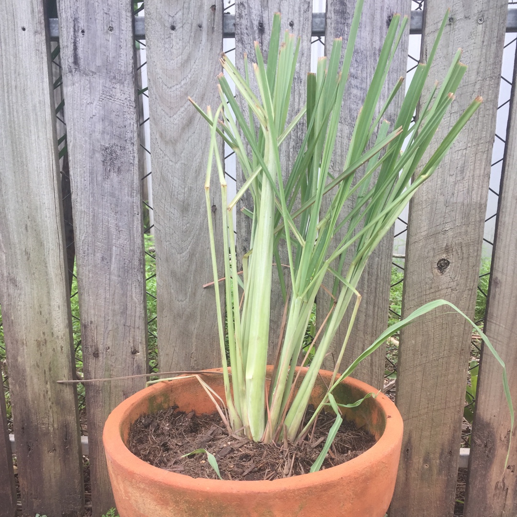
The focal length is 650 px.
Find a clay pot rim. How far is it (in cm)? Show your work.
Pixel: (247, 486)
Opposite edges: (106, 453), (396, 444)
Size in the image = √((396 − 106)² + (453 − 444)²) = 290 px
Physical size ≈ 38.5 cm
Distance from the camera = focal length × physical size / size in the image = 650 × 38.5 / 290 = 86.3 cm
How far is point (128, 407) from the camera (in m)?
1.020
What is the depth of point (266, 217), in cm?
96.2
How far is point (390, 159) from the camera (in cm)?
97.6
